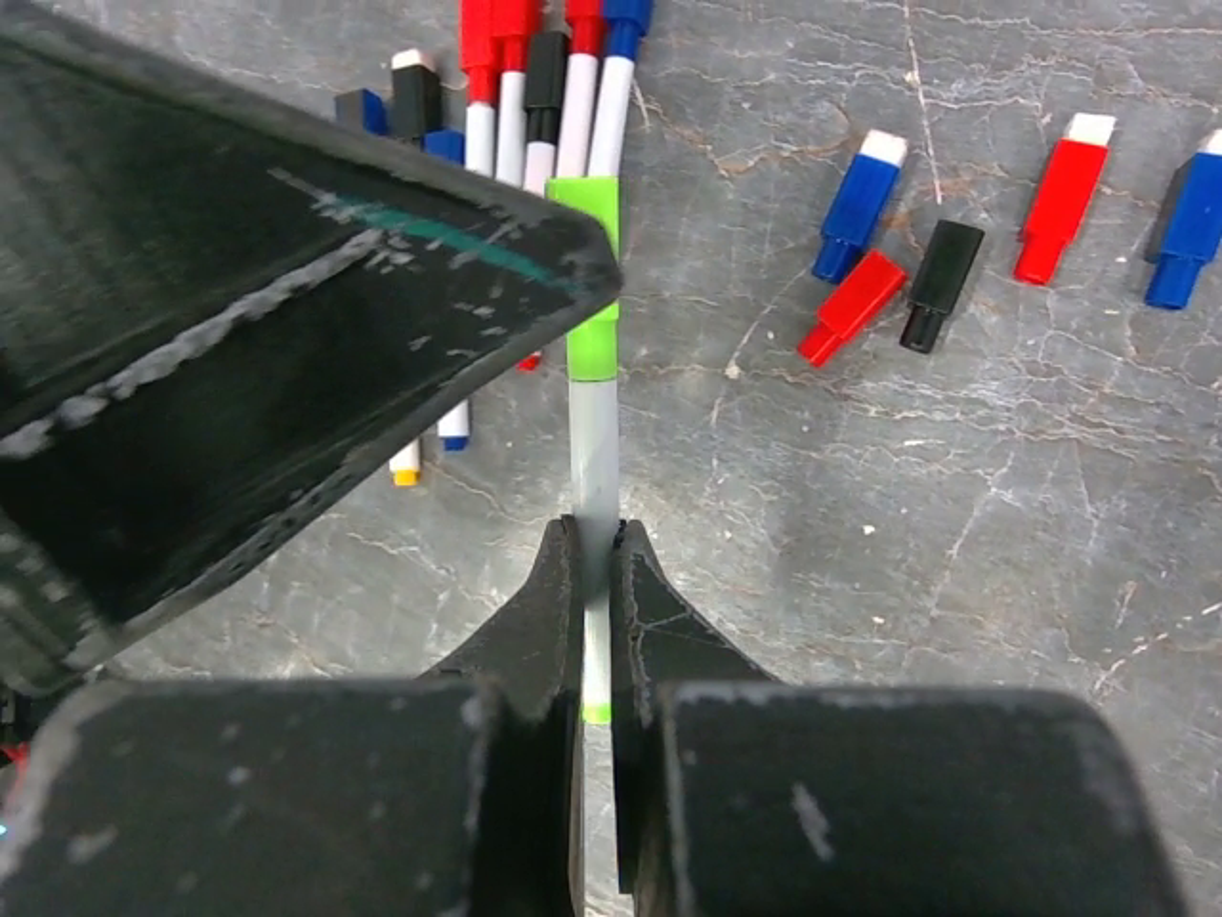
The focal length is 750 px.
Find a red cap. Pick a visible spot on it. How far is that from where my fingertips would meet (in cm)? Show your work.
Where the fingertips would meet: at (601, 545), depth ≈ 14.9 cm
Red cap: at (875, 277), depth ≈ 19.7 cm
Forward = object depth - fingertip depth = 19.7 - 14.9 = 4.8 cm
Right of the fingertips ≈ 7.2 cm
Down from the fingertips ≈ -6.5 cm
Total distance = √(forward² + right² + down²) = √(4.8² + 7.2² + (-6.5)²) = 10.8 cm
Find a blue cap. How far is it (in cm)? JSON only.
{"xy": [625, 39], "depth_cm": 22.2}
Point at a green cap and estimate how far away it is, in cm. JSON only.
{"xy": [592, 195], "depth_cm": 12.4}
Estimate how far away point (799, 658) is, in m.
0.22
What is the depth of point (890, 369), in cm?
20.9
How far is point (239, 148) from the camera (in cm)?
7.9
